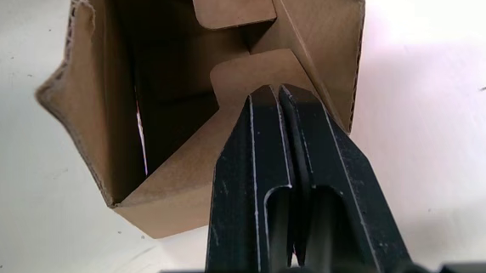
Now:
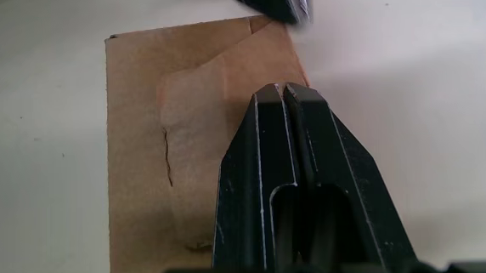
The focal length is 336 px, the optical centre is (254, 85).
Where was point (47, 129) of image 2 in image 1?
[42, 68]
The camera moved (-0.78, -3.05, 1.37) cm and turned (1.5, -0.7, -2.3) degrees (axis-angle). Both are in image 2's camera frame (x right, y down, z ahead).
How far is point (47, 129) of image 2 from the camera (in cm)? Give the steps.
In image 1: (42, 68)
Lens distortion: small
Corrected for the turn = (42, 68) rotated by (-1.5, 0.7, 2.3) degrees = (49, 69)
Shift in y = 69 - 129 = -60 px
Pixels from centre = 69 - 85 = -16 px
Depth = (focal length · move down - pixels from centre · move ahead) / shift = (336 · (-3.05) - (-16) · 1.37) / (-60) = (-1024.8 - (-21.92)) / (-60) = -1002.88 / (-60) = 16.7 cm
